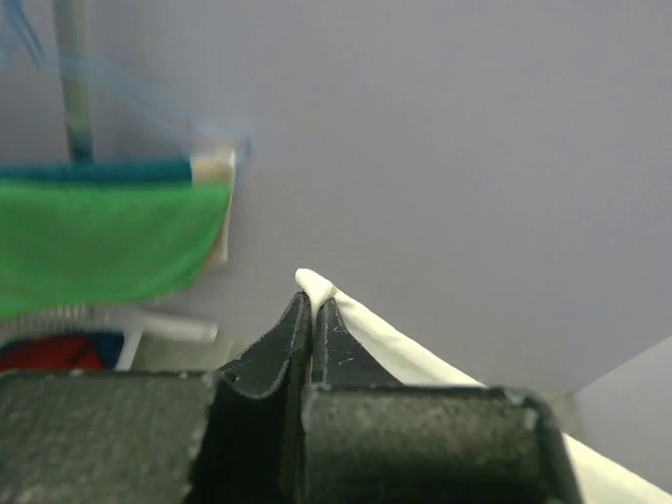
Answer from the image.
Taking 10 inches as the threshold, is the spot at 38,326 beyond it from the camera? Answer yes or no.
Yes.

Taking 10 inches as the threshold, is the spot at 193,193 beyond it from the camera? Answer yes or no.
Yes.

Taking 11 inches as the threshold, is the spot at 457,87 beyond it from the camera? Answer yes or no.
Yes.

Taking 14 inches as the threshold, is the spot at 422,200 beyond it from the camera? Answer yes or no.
Yes.

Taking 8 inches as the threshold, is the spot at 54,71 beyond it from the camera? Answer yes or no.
Yes.

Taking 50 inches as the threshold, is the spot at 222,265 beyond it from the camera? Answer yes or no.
No.

